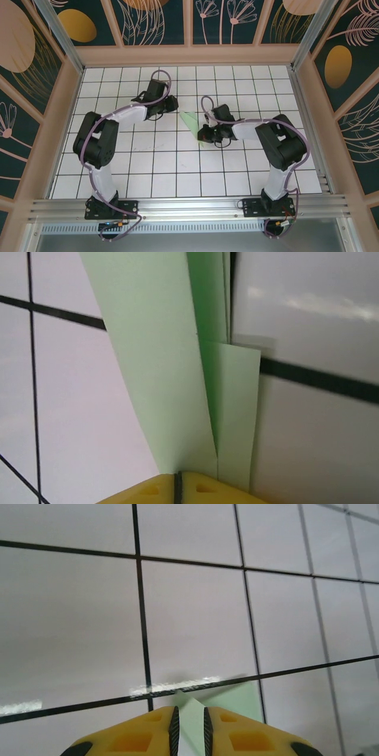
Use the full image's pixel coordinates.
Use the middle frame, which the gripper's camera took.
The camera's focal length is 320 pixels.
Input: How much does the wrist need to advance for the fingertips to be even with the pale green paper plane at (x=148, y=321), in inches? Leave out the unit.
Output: 0.6
